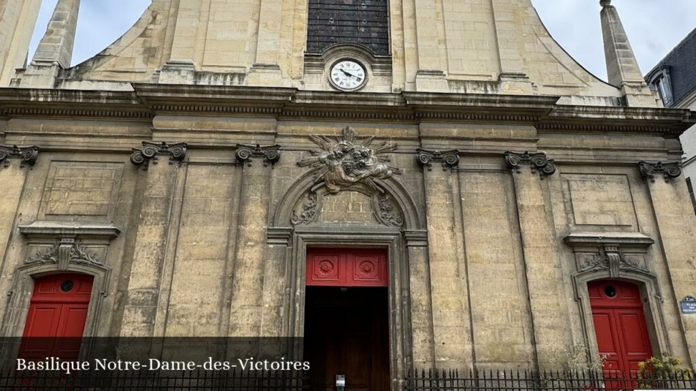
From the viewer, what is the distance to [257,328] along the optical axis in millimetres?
8852

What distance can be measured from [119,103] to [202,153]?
2.19 meters

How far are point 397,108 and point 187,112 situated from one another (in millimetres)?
4447

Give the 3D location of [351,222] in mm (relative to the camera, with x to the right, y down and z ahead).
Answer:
(76, 542, 9930)

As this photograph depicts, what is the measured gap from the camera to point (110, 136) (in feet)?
34.6

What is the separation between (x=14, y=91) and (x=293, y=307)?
7407 millimetres

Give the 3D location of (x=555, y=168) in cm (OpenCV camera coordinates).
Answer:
(453, -59, 1073)

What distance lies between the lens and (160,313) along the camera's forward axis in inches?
350

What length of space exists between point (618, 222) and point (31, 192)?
40.2 ft

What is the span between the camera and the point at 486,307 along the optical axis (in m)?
9.22

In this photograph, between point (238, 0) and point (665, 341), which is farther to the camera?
point (238, 0)

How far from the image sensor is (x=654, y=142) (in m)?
11.0

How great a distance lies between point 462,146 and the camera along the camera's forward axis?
10391 mm

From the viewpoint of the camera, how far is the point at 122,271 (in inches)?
374

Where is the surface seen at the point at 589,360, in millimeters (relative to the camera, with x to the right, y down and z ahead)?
(4520, 3096, 9195)

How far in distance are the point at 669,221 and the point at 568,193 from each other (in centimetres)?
211

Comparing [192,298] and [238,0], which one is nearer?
[192,298]

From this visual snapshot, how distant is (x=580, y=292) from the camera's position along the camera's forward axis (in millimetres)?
9766

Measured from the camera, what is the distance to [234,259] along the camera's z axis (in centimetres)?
930

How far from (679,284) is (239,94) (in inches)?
382

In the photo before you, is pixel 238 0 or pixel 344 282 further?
pixel 238 0
